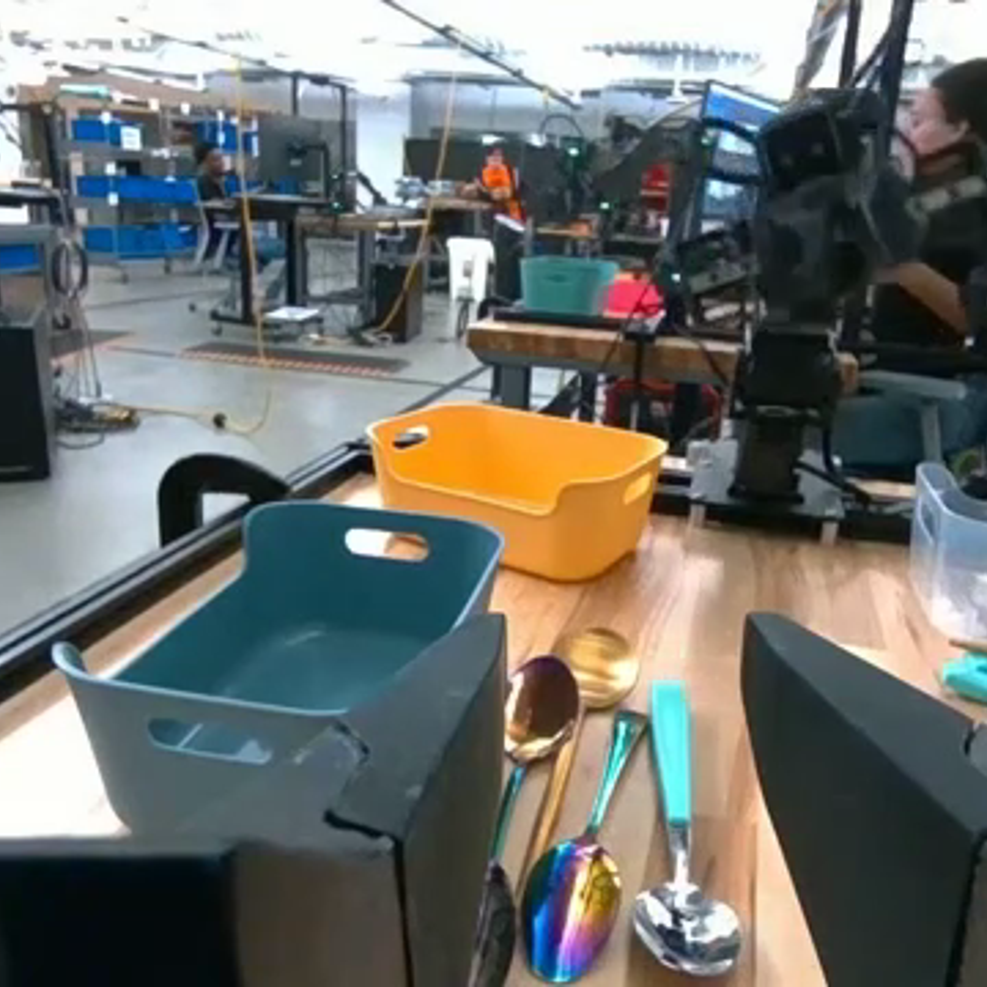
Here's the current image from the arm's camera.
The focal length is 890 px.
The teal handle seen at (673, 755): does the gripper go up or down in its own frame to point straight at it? Down
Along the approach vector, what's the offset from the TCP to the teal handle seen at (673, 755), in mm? 254 millimeters
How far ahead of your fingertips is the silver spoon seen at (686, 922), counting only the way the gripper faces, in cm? 14.9 centimeters
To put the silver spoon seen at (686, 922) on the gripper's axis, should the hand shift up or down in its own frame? Down
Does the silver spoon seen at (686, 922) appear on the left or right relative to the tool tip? Right
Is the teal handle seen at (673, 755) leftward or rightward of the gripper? Right
